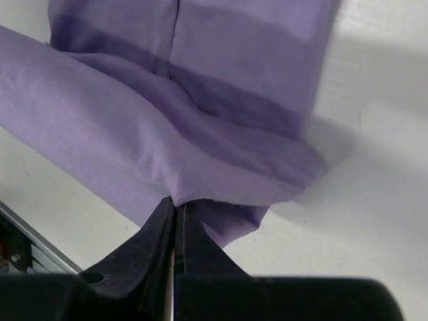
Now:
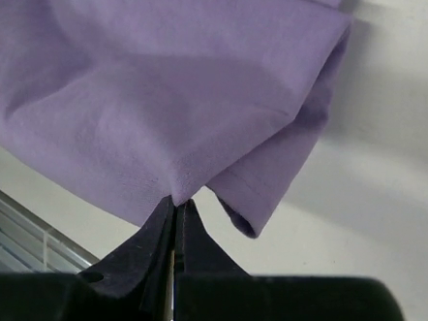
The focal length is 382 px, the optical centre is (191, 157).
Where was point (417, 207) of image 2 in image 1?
out of view
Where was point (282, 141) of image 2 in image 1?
hidden
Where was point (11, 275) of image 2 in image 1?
on the gripper
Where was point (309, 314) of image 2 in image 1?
on the gripper
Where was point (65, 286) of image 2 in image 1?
on the gripper
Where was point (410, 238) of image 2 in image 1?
out of view
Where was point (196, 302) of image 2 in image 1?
on the gripper
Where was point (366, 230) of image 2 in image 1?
out of view
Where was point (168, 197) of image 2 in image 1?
on the gripper
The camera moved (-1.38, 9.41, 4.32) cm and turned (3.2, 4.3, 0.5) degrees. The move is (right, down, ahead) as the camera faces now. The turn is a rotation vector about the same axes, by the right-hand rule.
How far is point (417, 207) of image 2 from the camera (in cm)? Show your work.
Match in image 1: out of view, so can't triangulate
Depth ≈ 19.9 cm
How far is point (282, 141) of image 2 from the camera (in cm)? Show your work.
Match in image 1: hidden, so can't triangulate
Depth ≈ 16.8 cm
